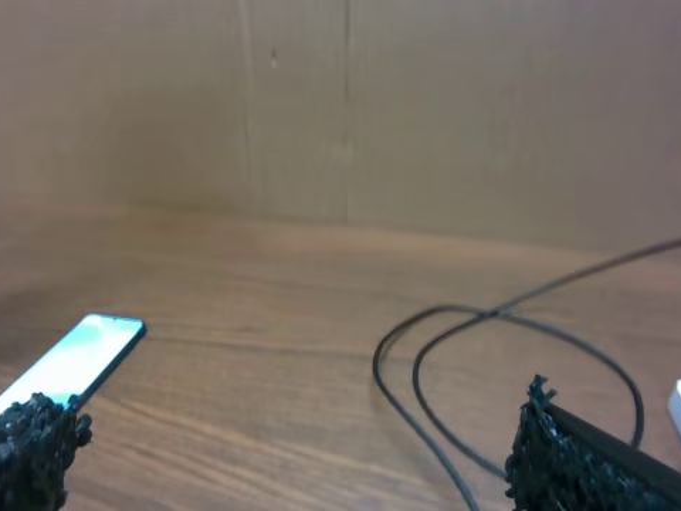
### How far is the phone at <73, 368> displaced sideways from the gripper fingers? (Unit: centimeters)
20.9 centimeters left, more or less.

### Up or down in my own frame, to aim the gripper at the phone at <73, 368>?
It's down in the gripper's frame.

